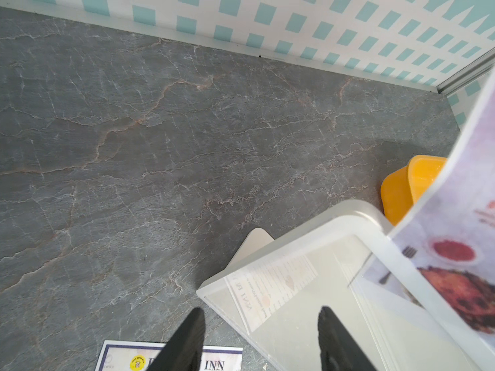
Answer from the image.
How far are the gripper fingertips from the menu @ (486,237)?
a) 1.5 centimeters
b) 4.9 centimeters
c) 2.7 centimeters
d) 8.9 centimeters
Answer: d)
